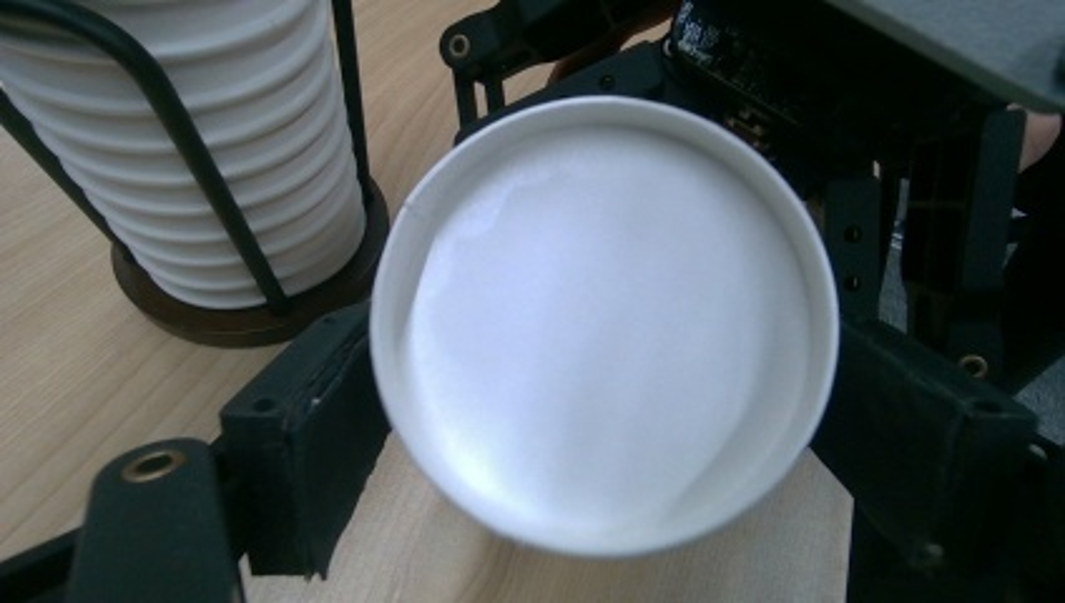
What's the grasp width for the white paper cup near column 604, row 320? 2.3 inches.
